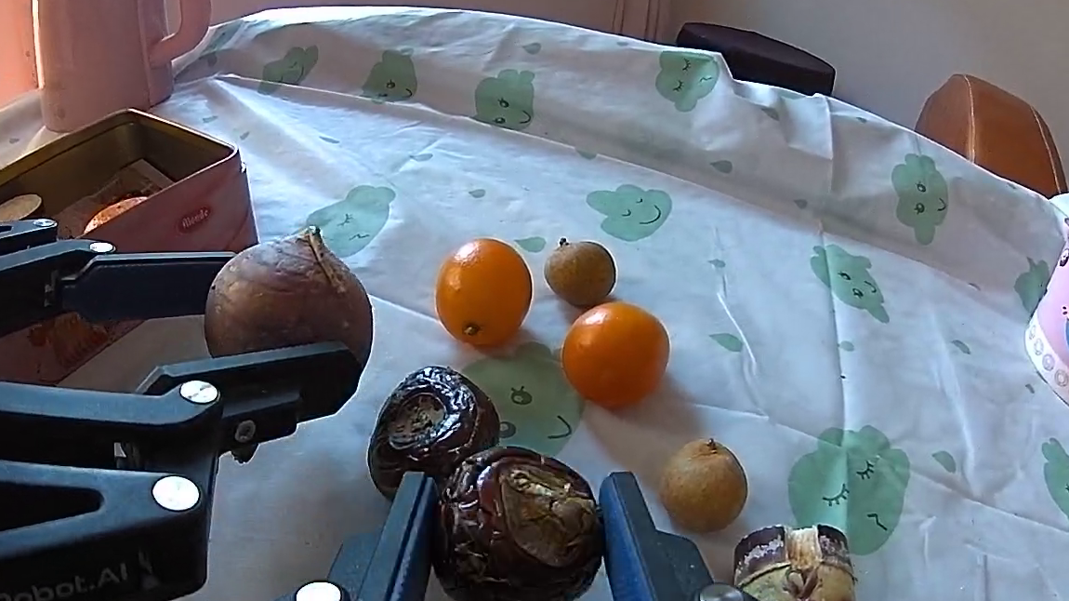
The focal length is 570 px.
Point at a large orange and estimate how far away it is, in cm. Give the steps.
Location: (617, 348)
Edges: (592, 400), (638, 307)
Span in pixels = √((638 - 592)² + (400 - 307)²) = 104 px
True span ≈ 3.4 cm
Distance = focal length × true span / span in pixels = 570 × 3.4 / 104 = 18.6 cm
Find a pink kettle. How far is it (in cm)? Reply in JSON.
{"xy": [106, 49], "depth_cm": 33.8}
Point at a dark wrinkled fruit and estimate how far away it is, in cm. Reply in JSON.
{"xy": [519, 541], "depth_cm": 10.2}
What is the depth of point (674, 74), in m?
0.346
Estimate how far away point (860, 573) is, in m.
0.140
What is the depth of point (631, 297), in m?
0.233
